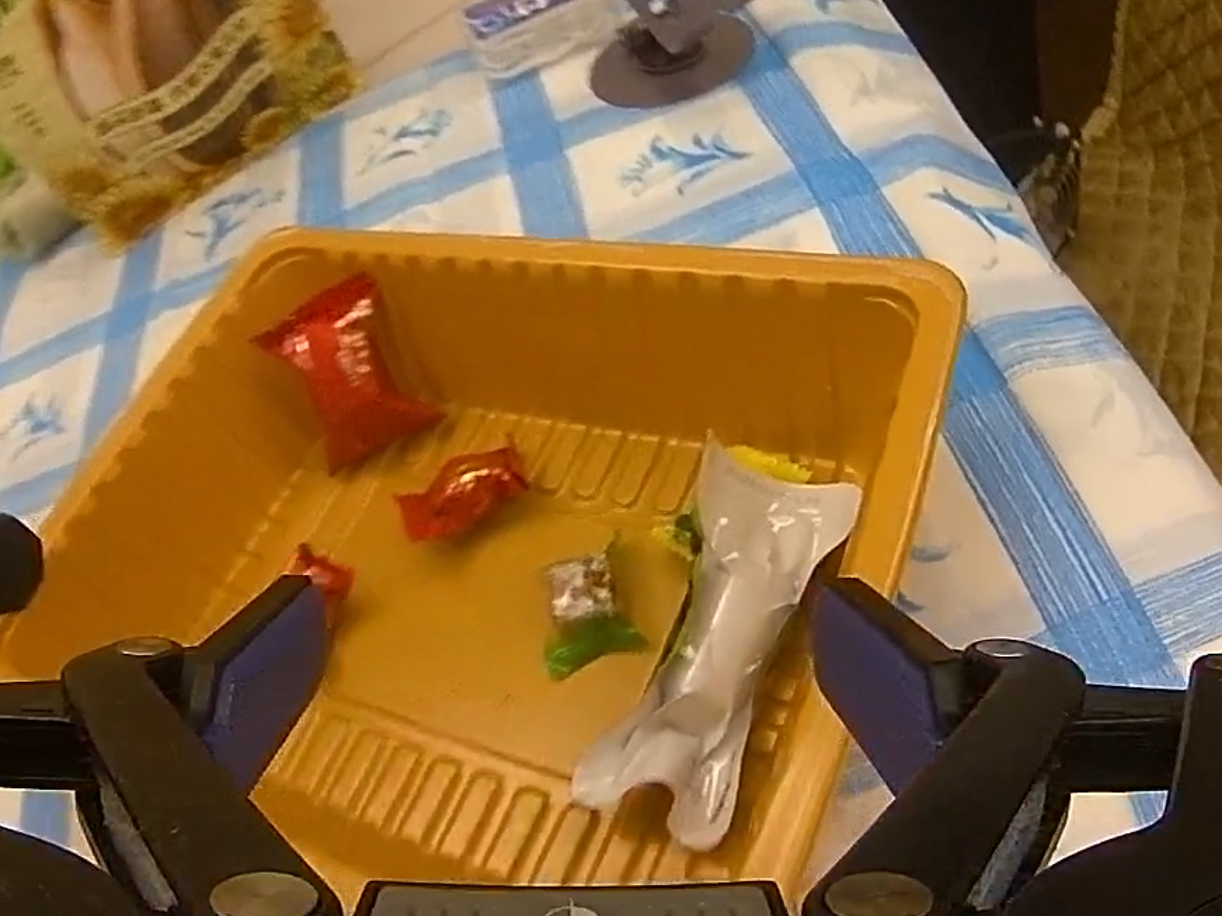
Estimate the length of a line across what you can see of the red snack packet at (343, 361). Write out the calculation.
Physical span ≈ 6.3 cm
Endpoints: (308, 300), (393, 445)
Span in the image = √((393 - 308)² + (445 - 300)²) = 168 px
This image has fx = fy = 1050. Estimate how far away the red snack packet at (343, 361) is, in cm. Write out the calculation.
Distance = focal length × physical span / span in the image = 1050 × 6.3 / 168 = 39.4 cm
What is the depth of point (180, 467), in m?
0.369
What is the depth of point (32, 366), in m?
0.539
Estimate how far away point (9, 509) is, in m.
0.458
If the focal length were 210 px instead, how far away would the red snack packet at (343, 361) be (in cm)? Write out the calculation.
Distance = focal length × physical span / span in the image = 210 × 6.3 / 168 = 7.9 cm
